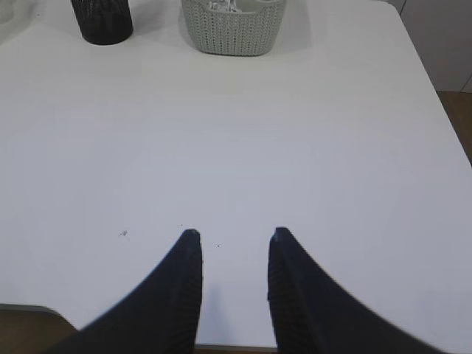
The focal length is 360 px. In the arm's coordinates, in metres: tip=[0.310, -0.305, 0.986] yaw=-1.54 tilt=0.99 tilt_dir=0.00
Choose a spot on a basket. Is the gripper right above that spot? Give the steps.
Basket: at (246, 33)
Where the gripper would land: (219, 332)
Gap right in the picture ≈ 0.037 m
Gap up in the picture ≈ 0.380 m
Picture right, in the arm's axes = (cos(yaw), sin(yaw)) = (cos(-1.54), sin(-1.54)) = (0.031, -1.000)
Picture up, in the arm's axes = (-sin(yaw), cos(yaw)) = (1.000, 0.031)
Move = gap right × picture right + gap up × picture up = 0.037 × (0.031, -1.000) + 0.380 × (1.000, 0.031) = (0.381, -0.025) m
New position = tip + move = (0.310, -0.305) + (0.381, -0.025) = (0.691, -0.330) m
Distance to move = √(0.381² + (-0.025)²) = 0.382 m
Lined up (within 0.02 m)? 0.382 ≥ 0.02, so no
